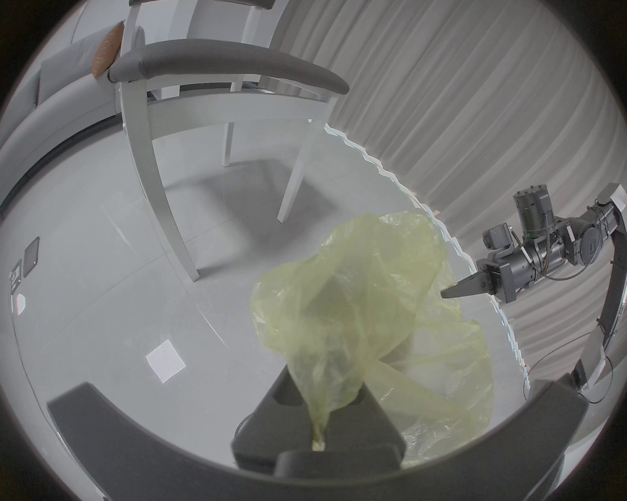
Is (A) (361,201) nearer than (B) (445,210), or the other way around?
(A) (361,201)

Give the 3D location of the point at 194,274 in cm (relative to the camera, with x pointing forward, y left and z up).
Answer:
(35.6, 29.0, -5.7)

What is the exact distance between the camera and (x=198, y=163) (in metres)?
0.57

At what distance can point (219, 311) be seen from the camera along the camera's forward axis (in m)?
0.37

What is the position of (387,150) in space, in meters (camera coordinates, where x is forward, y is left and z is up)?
(1.175, -0.591, 0.812)

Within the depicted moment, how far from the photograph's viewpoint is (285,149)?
0.86 metres

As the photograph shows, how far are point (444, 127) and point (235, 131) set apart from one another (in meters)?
1.37

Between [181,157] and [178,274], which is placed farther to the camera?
[181,157]

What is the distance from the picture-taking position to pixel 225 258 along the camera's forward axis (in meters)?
0.44

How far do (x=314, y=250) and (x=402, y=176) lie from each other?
1104 mm

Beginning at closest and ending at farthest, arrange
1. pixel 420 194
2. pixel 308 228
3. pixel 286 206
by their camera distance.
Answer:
pixel 286 206, pixel 308 228, pixel 420 194

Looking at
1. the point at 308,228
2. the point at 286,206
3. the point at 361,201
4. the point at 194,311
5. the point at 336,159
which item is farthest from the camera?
the point at 336,159

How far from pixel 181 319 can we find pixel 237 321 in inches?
5.41

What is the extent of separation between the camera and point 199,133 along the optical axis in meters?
0.68

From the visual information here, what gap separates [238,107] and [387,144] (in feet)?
4.53

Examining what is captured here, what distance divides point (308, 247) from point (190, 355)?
1.493ft

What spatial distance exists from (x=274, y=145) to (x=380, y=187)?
2.389ft

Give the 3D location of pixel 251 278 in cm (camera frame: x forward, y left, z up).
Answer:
(44.2, 16.9, -7.4)

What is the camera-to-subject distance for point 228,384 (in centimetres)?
28.9

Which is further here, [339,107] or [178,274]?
[339,107]

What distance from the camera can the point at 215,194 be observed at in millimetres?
532

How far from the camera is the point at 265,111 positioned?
19.9 centimetres

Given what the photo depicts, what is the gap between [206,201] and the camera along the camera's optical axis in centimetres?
50.4
